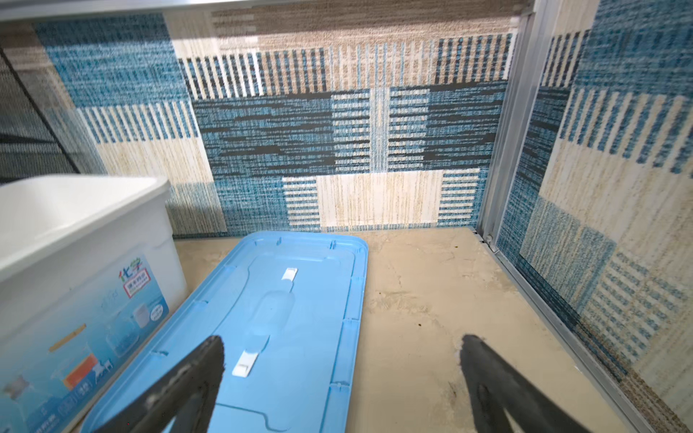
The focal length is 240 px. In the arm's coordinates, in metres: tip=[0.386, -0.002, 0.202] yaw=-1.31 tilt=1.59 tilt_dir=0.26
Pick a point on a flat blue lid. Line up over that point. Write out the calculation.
Flat blue lid: at (285, 319)
Going straight down, the gripper lands: below the image
Offset right in the image ≈ -0.086 m
Offset up in the image ≈ 0.171 m
Image right, in the arm's axes = (cos(yaw), sin(yaw)) = (cos(-1.31), sin(-1.31)) = (0.258, -0.966)
Image up, in the arm's axes = (-sin(yaw), cos(yaw)) = (0.966, 0.258)
Move = offset right × image right + offset up × image up = -0.086 × (0.258, -0.966) + 0.171 × (0.966, 0.258) = (0.143, 0.127) m
Target = tip + move = (0.386, -0.002) + (0.143, 0.127) = (0.529, 0.125) m
Distance to move = √(0.143² + 0.127²) = 0.191 m
Lined up already (within 0.02 m)? 0.191 ≥ 0.02, so no
